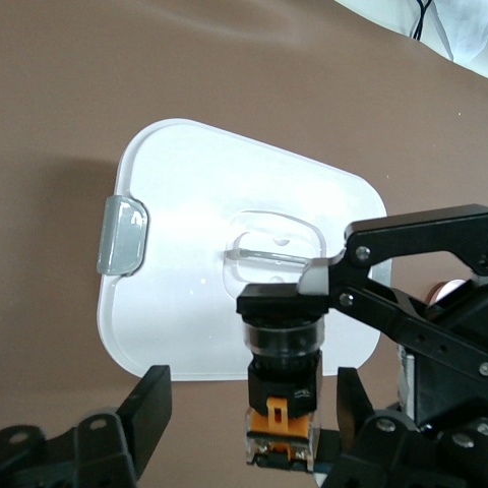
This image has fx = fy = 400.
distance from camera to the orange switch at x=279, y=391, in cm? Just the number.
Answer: 15.9
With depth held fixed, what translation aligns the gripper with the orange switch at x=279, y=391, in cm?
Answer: right: 1.1; up: 0.5
